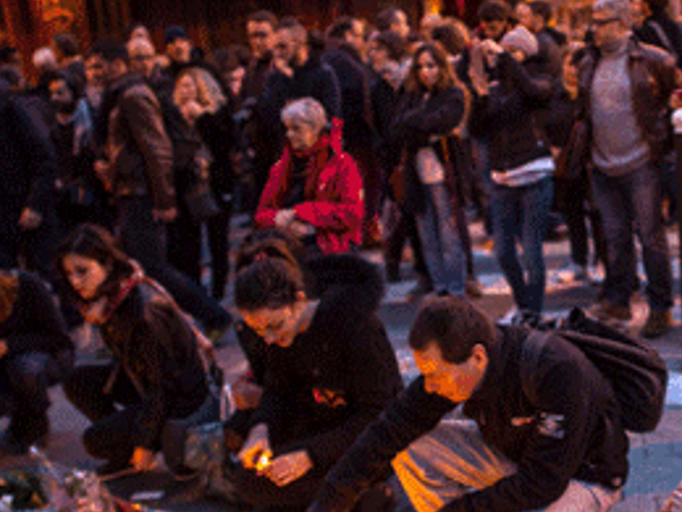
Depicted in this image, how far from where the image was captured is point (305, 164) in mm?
7007

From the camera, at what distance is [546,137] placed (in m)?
8.13

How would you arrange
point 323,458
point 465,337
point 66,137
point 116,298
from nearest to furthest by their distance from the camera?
point 465,337
point 323,458
point 116,298
point 66,137

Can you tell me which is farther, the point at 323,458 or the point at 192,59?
the point at 192,59

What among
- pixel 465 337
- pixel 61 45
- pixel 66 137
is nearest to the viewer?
pixel 465 337

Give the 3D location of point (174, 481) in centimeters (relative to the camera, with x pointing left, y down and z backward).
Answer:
(79, 109, -582)

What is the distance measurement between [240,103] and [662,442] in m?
7.05

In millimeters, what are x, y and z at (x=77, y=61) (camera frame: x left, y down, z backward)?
(2499, -1860, -12045)

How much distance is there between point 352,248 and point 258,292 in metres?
2.65

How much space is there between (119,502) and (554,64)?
4.38 meters

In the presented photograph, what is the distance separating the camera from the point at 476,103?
839 cm

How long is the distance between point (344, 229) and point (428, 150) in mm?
1789

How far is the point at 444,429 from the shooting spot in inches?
164

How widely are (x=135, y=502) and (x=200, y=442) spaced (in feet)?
1.27

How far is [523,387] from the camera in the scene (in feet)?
12.3

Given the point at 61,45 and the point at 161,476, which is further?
the point at 61,45

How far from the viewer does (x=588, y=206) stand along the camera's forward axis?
342 inches

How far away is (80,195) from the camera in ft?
29.6

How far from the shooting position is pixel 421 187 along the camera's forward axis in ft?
27.8

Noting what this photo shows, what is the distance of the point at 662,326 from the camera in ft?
23.1

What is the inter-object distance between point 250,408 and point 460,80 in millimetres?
4418

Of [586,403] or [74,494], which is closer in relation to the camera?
[586,403]

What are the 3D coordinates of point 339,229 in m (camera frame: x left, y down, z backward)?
(0.00, -0.15, -6.78)
